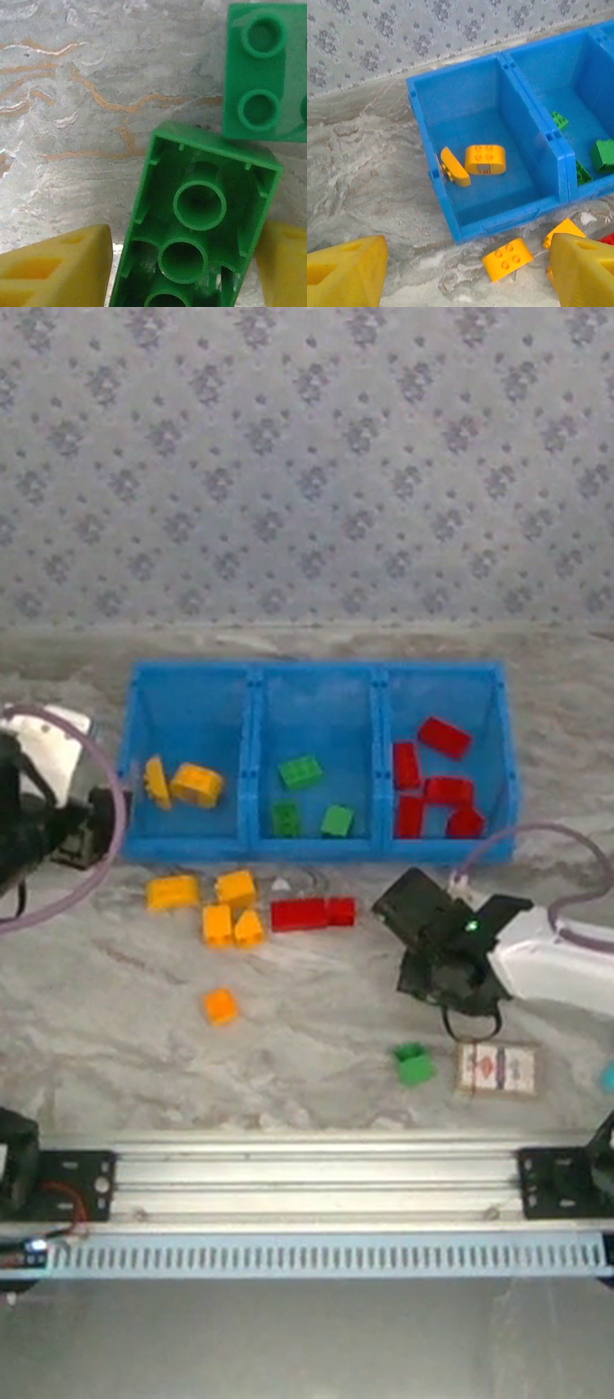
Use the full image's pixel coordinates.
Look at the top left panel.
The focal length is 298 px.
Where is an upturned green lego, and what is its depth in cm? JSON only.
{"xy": [195, 224], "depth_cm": 7.4}
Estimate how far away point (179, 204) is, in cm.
7.5
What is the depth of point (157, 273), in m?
0.082
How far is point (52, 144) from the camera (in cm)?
9.8
